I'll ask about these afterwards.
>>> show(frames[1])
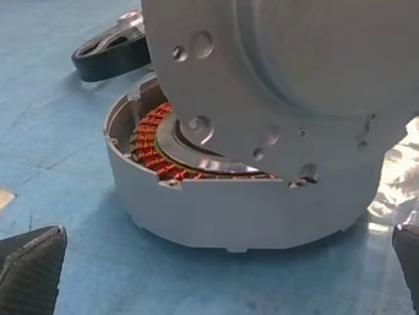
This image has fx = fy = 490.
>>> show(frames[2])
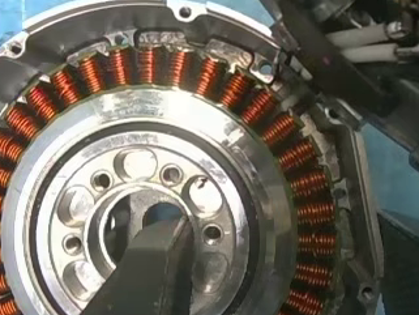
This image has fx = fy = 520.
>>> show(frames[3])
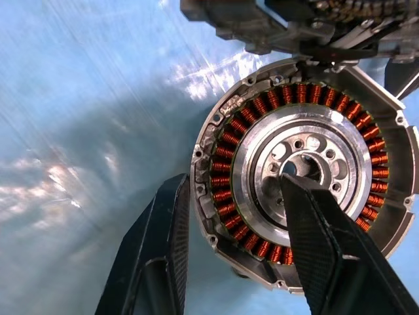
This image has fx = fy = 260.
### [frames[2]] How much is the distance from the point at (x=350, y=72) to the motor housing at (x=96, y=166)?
2.3 in.

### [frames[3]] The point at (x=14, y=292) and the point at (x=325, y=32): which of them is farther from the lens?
The point at (x=14, y=292).

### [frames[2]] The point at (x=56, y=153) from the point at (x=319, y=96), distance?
2.3 in.

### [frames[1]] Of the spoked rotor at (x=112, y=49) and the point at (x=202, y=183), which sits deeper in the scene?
The spoked rotor at (x=112, y=49).

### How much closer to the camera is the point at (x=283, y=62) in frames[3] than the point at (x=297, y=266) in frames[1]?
1.8 in.

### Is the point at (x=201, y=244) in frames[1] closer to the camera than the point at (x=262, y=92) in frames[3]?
No.

